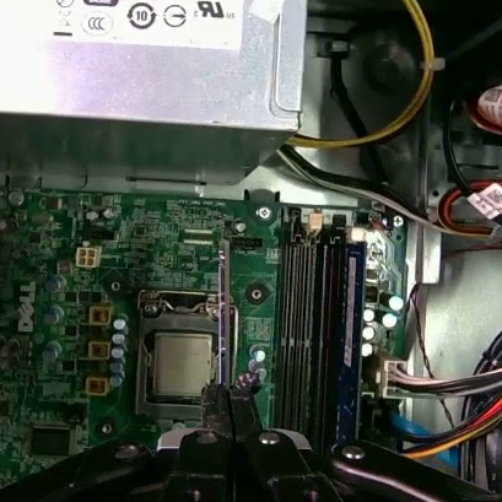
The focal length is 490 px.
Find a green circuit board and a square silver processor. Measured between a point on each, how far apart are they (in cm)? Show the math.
Green circuit board: pixel (81, 257), depth ~ 24.9 cm
Square silver processor: pixel (182, 371), depth ~ 25.2 cm
Offset in the image plane ~ 7.9 cm
Depth offset = 25.2 - 24.9 = 0.3 cm
Straight-line distance = sqrt(offset in the image plane**2 + depth offset**2) = sqrt(7.9**2 + 0.3**2) = 7.9 cm
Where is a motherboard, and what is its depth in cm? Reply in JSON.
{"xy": [114, 303], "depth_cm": 25.9}
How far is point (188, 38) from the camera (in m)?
0.120
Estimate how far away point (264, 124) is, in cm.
12.1
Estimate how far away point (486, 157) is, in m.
0.271
